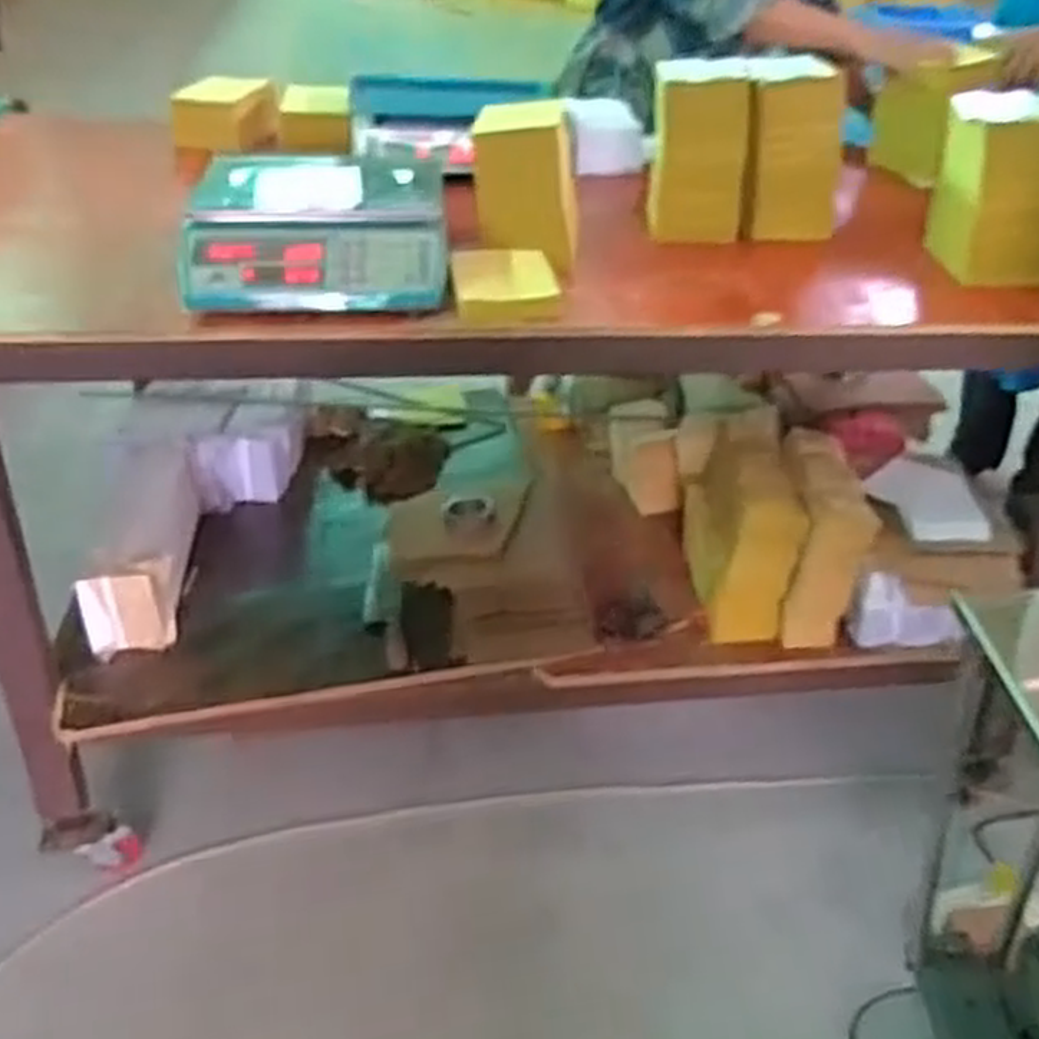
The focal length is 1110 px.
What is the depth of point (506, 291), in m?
1.325
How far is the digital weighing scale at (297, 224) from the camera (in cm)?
137.2
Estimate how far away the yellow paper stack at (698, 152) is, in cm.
156.7
